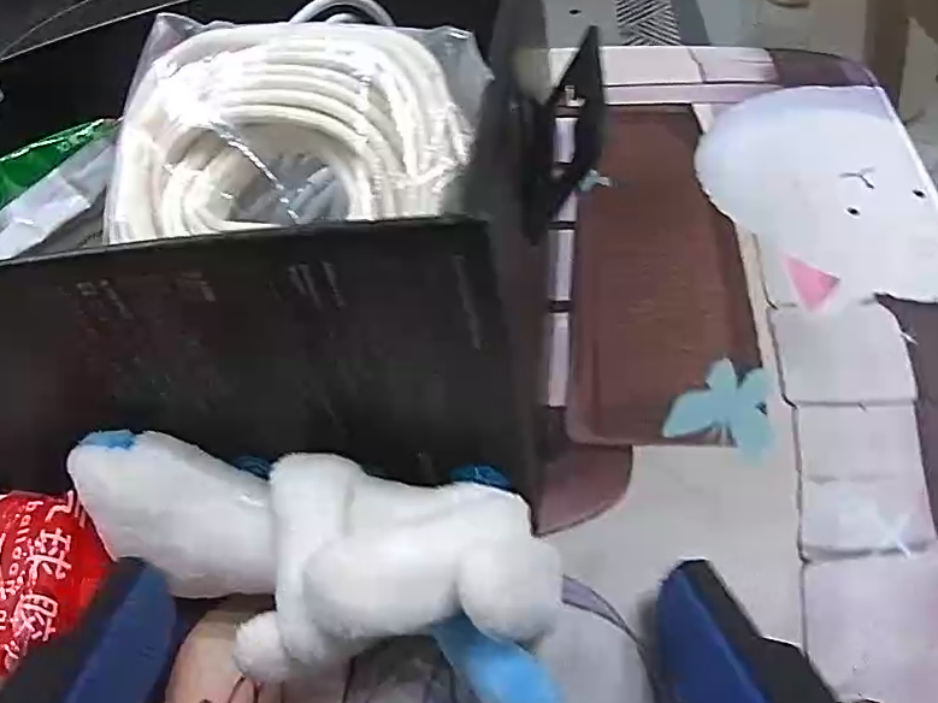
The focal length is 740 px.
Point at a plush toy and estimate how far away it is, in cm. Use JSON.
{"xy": [360, 559], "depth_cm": 10.1}
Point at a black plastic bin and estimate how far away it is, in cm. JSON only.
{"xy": [379, 342], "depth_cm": 10.2}
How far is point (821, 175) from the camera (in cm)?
19.0
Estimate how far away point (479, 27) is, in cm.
17.2
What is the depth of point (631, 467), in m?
0.14
